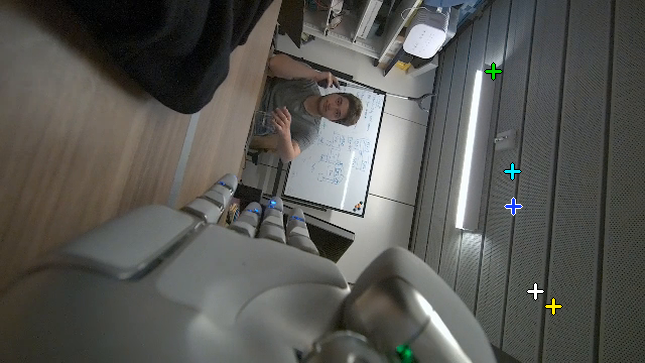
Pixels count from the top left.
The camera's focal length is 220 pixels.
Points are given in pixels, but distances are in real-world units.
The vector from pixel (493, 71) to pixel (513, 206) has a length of one hundred four centimetres.
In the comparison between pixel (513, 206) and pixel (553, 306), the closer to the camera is pixel (553, 306).
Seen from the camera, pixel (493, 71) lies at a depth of one hundred seventy-eight centimetres.
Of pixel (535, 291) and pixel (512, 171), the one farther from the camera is pixel (512, 171).
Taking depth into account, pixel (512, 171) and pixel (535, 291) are sixty-eight centimetres apart.
